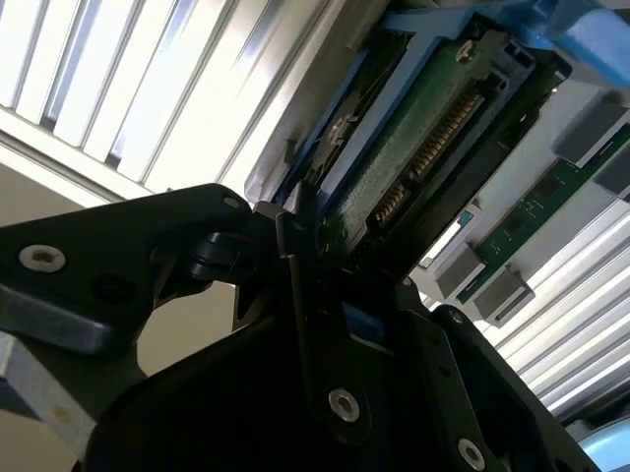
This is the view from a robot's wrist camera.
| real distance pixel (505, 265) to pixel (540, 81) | 20.2 cm |
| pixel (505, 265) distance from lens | 26.9 cm |
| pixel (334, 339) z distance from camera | 8.0 cm |
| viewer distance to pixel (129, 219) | 8.7 cm |
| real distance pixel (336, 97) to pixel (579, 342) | 28.5 cm |
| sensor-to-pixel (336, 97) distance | 19.8 cm |
